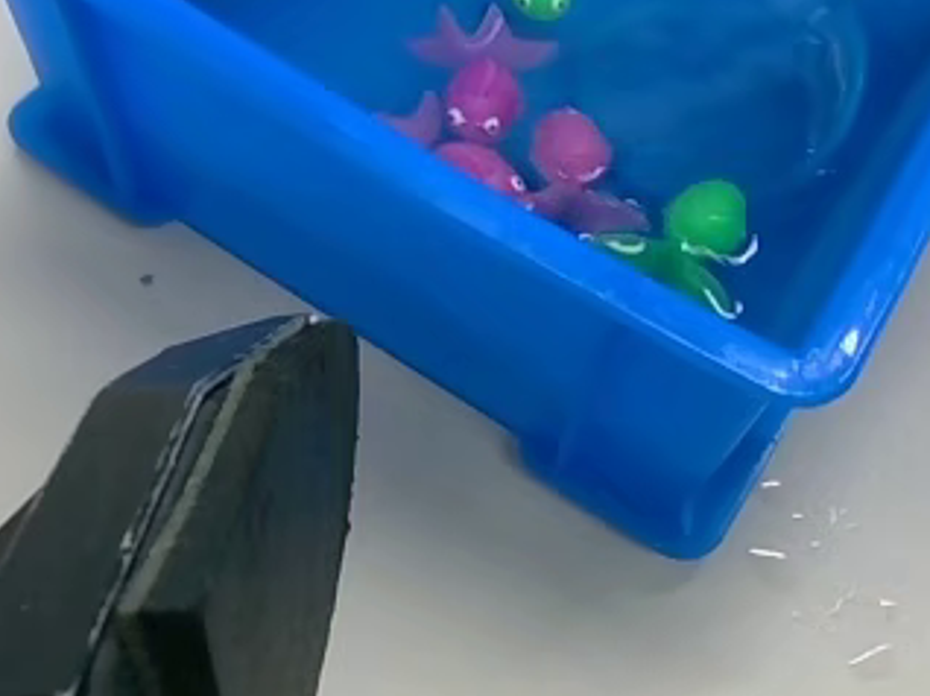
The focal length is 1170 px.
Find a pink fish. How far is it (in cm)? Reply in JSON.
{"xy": [484, 95], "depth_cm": 27.3}
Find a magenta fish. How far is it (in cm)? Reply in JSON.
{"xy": [568, 153], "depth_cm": 26.7}
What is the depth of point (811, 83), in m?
0.303
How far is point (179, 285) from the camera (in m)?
0.262
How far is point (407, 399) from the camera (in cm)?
25.8
